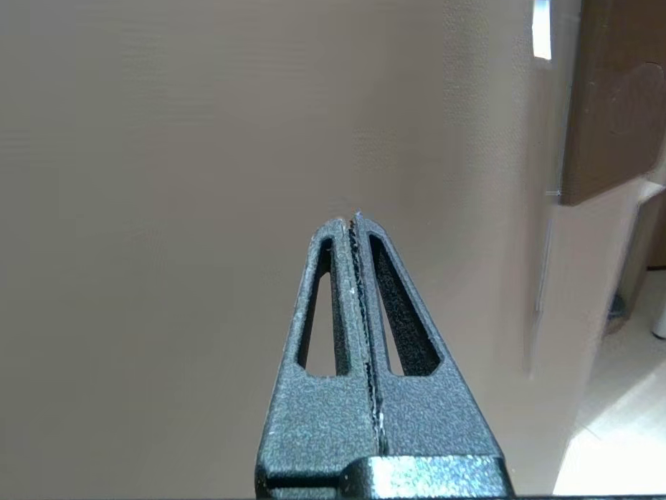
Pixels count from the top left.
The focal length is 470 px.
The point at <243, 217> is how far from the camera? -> Approximately 8.4 in.
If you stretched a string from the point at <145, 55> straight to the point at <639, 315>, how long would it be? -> Approximately 55.7 in.
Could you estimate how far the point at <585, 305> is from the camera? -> Approximately 15.0 in.
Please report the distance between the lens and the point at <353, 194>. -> Approximately 9.1 in.
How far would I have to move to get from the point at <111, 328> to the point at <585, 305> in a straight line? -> Approximately 13.7 in.
